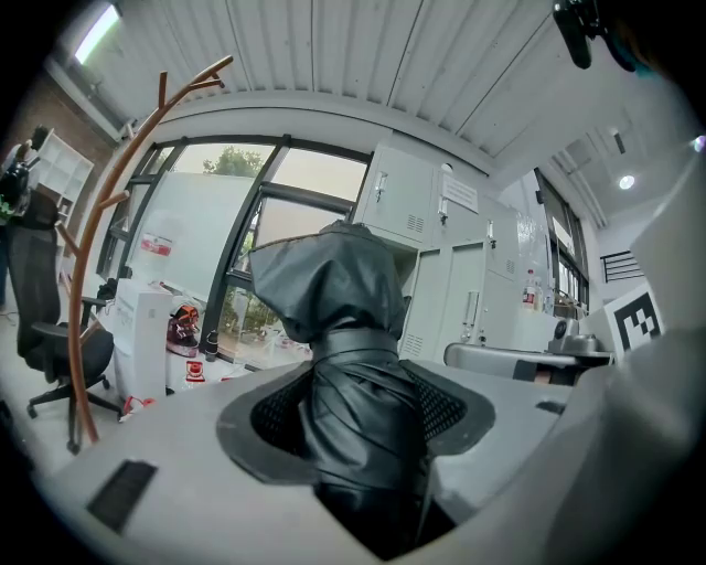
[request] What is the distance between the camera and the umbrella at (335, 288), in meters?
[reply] 0.098 m
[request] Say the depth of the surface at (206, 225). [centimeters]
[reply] 120.7 cm
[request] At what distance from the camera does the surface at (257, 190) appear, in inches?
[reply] 48.1 in
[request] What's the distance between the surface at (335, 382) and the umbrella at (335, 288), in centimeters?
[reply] 5.5 cm
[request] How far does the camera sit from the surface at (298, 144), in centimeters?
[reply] 140.4 cm
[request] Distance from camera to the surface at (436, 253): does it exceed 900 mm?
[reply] No
